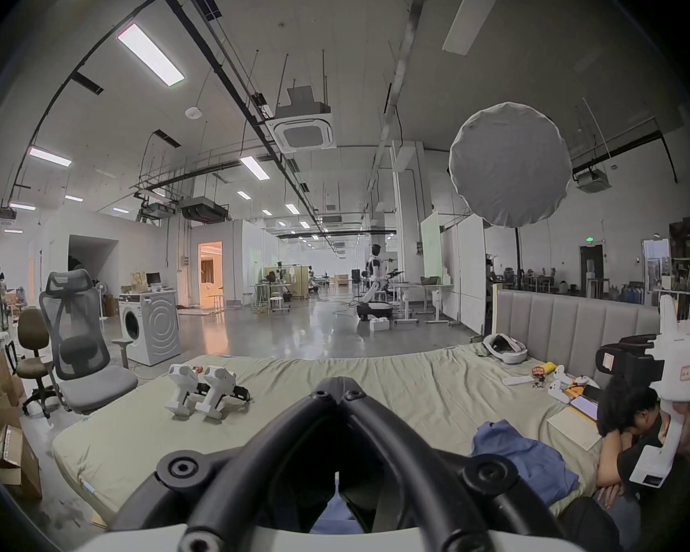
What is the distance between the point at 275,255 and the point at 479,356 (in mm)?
7841

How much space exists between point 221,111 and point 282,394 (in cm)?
622.5

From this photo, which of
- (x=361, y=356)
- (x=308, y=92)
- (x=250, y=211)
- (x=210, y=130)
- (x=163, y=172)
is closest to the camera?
(x=361, y=356)

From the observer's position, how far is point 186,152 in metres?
5.175

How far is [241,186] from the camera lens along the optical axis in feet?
23.951

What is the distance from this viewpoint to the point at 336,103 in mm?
4470

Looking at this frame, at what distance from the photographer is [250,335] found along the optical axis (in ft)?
11.973

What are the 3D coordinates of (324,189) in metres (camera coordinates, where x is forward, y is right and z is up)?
(8.505, -0.793, 3.494)

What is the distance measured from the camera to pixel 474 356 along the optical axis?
3.479 ft

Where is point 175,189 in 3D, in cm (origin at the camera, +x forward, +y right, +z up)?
(582.8, -577.9, 304.5)

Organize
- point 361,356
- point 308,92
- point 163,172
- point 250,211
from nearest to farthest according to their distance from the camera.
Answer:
point 361,356 < point 308,92 < point 163,172 < point 250,211

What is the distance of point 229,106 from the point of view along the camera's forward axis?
12.675 feet

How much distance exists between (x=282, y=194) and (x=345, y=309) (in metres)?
4.926

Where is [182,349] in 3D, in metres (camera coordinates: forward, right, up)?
(2.511, -2.311, -1.034)

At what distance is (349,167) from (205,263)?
6.343 metres

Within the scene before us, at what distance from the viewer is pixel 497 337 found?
1066 mm

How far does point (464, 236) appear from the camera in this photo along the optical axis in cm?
329.5

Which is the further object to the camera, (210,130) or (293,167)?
(293,167)

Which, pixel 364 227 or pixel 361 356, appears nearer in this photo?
pixel 361 356

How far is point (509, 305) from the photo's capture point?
3.629ft

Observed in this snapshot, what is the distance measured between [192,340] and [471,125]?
14.209 feet

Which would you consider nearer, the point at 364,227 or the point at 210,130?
the point at 210,130

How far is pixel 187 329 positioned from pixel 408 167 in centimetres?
735.5
